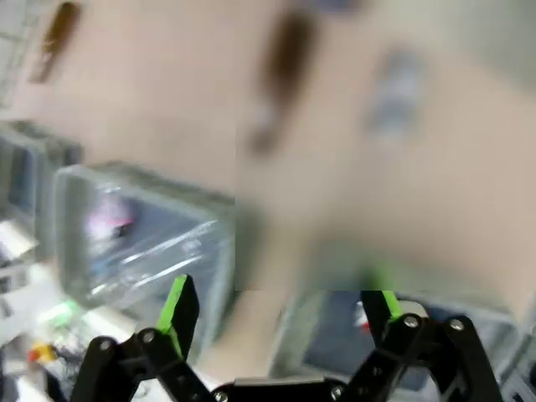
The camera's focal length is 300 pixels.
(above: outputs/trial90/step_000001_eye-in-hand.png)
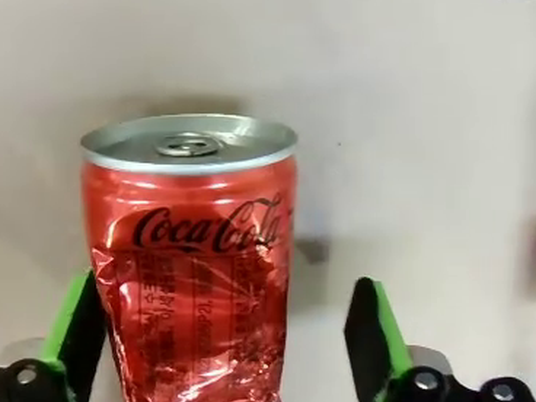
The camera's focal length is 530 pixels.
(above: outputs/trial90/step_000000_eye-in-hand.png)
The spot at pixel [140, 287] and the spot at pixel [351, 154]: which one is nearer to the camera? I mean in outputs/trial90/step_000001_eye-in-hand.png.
the spot at pixel [351, 154]
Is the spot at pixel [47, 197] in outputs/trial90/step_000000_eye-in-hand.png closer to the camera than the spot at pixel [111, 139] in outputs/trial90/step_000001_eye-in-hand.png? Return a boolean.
true
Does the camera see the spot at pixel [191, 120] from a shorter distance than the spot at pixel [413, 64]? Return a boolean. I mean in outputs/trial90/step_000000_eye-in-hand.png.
true
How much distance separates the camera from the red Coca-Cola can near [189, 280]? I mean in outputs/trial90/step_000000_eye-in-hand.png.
11.1 centimeters
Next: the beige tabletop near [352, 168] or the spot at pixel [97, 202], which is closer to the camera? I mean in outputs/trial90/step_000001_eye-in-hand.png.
the beige tabletop near [352, 168]
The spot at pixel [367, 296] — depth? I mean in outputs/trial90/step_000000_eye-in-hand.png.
14.1 centimeters
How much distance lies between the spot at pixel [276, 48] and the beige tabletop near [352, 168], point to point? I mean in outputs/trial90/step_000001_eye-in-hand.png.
19.8 centimeters
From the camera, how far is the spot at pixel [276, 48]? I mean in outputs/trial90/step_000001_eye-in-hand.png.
39.3 centimeters
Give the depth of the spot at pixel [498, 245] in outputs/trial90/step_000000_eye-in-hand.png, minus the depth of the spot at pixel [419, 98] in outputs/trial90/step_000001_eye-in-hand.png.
-16.7 centimeters
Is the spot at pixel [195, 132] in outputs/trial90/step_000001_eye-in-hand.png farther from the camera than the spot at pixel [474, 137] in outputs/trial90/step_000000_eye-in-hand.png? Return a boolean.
true
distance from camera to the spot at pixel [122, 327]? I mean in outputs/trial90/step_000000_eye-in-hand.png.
11.6 centimeters
